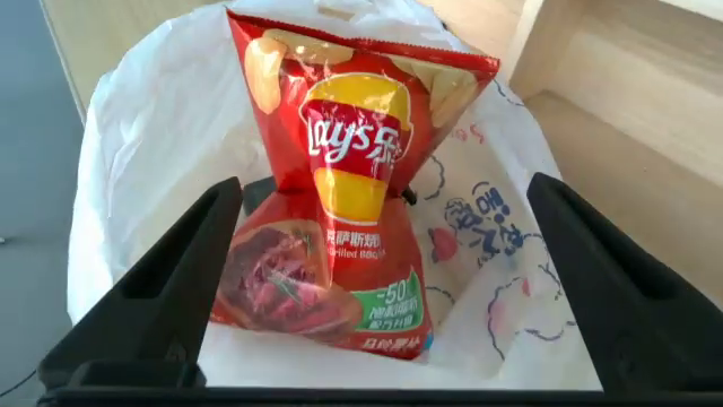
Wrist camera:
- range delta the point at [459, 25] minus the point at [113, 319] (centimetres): 45
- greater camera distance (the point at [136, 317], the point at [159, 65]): point at [159, 65]
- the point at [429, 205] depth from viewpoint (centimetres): 29
